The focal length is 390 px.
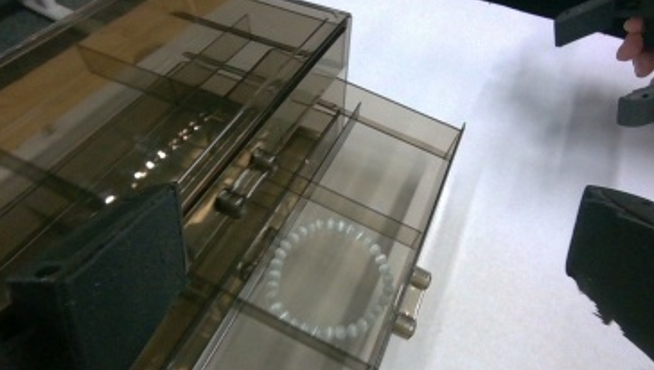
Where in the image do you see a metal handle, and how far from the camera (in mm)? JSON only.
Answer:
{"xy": [408, 300], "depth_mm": 179}

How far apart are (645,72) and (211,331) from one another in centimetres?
35.9

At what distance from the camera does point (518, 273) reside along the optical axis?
0.784 ft

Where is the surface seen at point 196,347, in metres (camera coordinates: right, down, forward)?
(-0.064, 0.080, 0.194)

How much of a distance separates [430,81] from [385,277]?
0.650 feet

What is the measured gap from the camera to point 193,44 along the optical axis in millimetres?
263

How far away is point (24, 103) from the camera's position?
197 millimetres

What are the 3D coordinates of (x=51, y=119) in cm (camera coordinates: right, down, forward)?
(-14.3, -3.4, 20.6)

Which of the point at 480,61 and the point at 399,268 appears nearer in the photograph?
the point at 399,268

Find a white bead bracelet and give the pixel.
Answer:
(331, 279)

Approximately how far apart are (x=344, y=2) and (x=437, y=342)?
1.186 ft

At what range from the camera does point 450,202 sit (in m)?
0.270

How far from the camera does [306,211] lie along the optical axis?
0.262 m

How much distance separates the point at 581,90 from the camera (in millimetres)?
352

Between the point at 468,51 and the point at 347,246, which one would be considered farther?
the point at 468,51

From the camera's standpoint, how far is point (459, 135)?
22.8 centimetres

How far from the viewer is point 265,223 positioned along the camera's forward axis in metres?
0.216

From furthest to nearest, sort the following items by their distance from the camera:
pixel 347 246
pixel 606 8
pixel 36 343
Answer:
pixel 606 8 > pixel 347 246 > pixel 36 343
